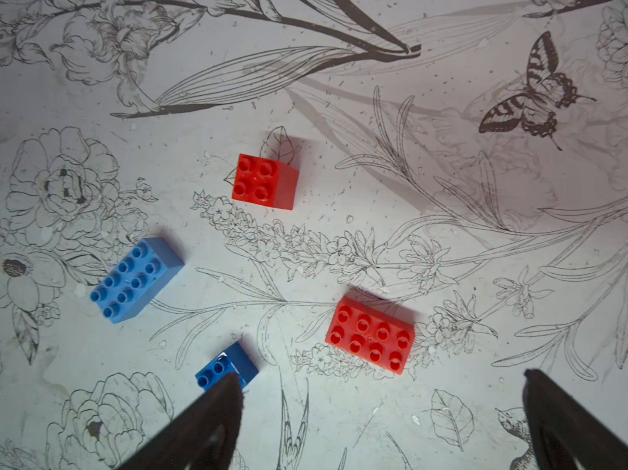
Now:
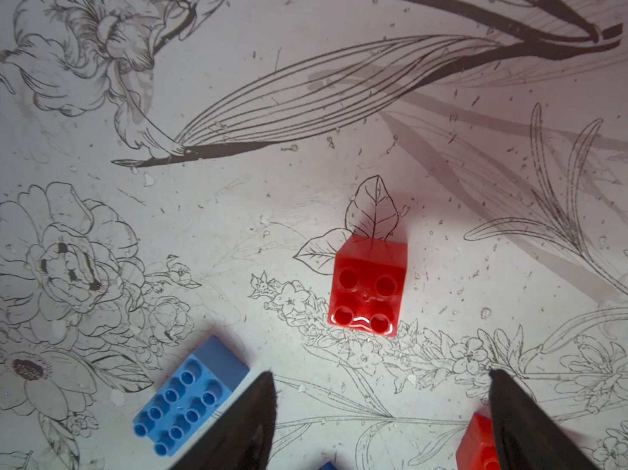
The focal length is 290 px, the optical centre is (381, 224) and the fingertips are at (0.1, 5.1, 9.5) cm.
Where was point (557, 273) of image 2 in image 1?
[394, 191]
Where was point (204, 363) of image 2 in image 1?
[150, 245]
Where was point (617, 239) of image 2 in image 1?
[429, 169]
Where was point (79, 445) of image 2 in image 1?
[40, 334]
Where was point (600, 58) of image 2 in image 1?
[410, 62]
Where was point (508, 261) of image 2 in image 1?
[363, 183]
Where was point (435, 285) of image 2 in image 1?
[316, 199]
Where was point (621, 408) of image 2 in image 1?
[442, 290]
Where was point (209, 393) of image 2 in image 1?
[150, 264]
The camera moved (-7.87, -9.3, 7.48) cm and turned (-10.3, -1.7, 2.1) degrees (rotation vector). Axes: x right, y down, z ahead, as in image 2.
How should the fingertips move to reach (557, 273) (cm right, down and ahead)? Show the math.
Same point in image 1: (394, 191)
Lens distortion: small
Without the rotation = (394, 191) rotated by (10.3, 1.7, -2.1) degrees = (401, 136)
Shift in x = 401 - 557 = -156 px
Pixels from centre = 401 - 381 = 20 px
Depth = (focal length · move right - pixels from centre · move ahead) / shift = (290 · (-7.87) - 20 · 7.48) / (-156) = (-2282.3 - 149.6) / (-156) = -2431.9 / (-156) = 15.6 cm
Right of the camera ≈ 9.5 cm
Down from the camera ≈ 2.4 cm
From the fingertips = (right, down, depth) - fingertips = (9.5, 2.4, 15.6) - (0.1, 5.1, 9.5) = (9.4, -2.7, 6.1) cm
Would closing now pinch that exact spot? no
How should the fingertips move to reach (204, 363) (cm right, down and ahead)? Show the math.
Same point in image 1: (150, 245)
Lens distortion: small
Without the rotation = (150, 245) rotated by (10.3, 1.7, -2.1) degrees = (164, 201)
Shift in y = 201 - 363 = -162 px
Pixels from centre = 201 - 224 = -23 px
Depth = (focal length · move down - pixels from centre · move ahead) / shift = (290 · (-9.3) - (-23) · 7.48) / (-162) = (-2697 - (-172.04)) / (-162) = -2524.96 / (-162) = 15.6 cm
Right of the camera ≈ -9.5 cm
Down from the camera ≈ 7.0 cm
From the fingertips = (right, down, depth) - fingertips = (-9.5, 7.0, 15.6) - (0.1, 5.1, 9.5) = (-9.6, 1.9, 6.1) cm
Would closing now pinch that exact spot? no
